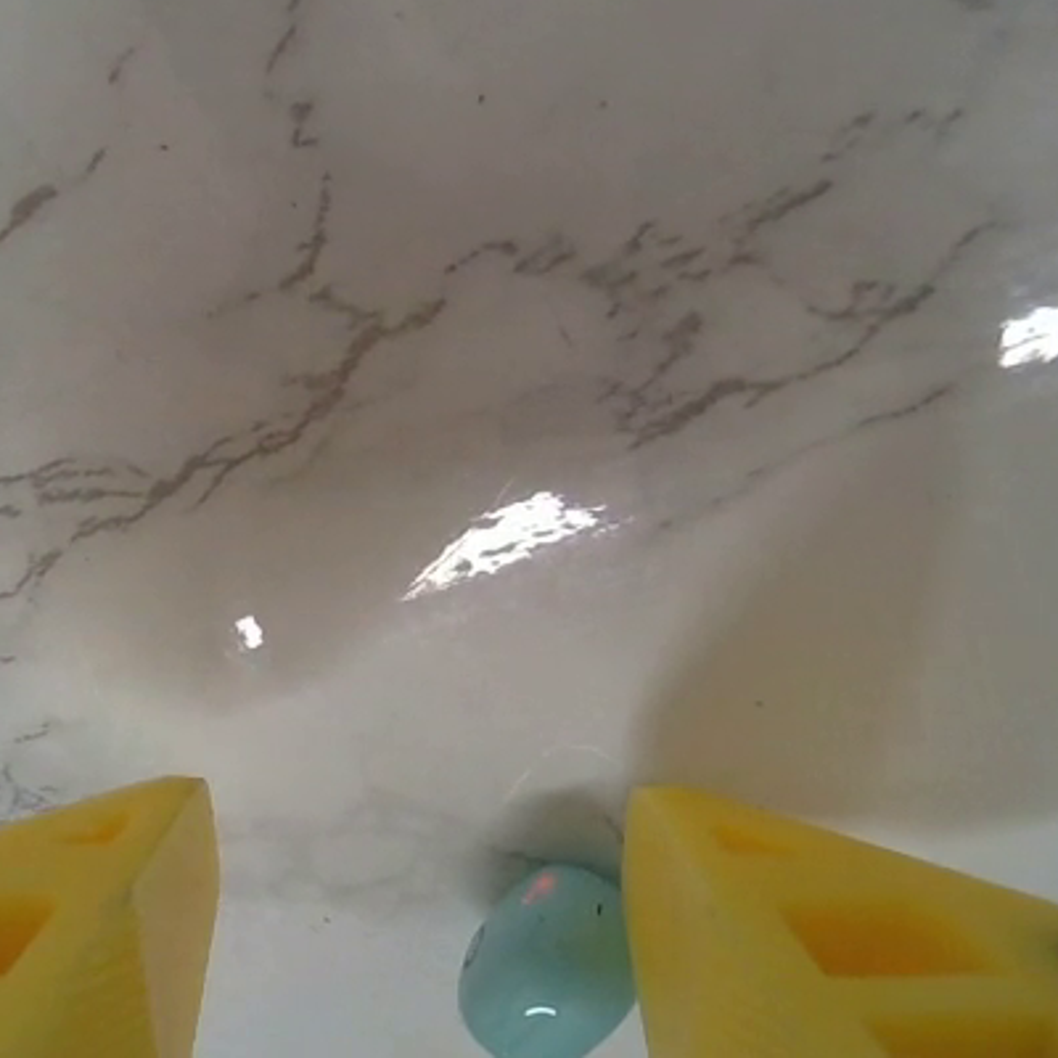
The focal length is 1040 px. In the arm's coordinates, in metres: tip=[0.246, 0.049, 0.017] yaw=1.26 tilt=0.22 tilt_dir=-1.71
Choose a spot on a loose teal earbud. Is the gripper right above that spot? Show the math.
Loose teal earbud: pixel (546, 972)
Going straight down, the gripper lands at: (446, 757)
Error right in the image ≈ 0.011 m
Error up in the image ≈ -0.015 m
Image right, in the arm's axes = (cos(yaw), sin(yaw)) = (cos(1.26), sin(1.26)) = (0.306, 0.952)
Image up, in the arm's axes = (-sin(yaw), cos(yaw)) = (-0.952, 0.306)
Move = error right × image right + error up × image up = 0.011 × (0.306, 0.952) + (-0.015) × (-0.952, 0.306) = (0.018, 0.006) m
New position = tip + move = (0.246, 0.049) + (0.018, 0.006) = (0.264, 0.055) m
Distance to move = √(0.018² + 0.006²) = 0.019 m
Lined up (within 0.02 m)? 0.019 < 0.02, so yes
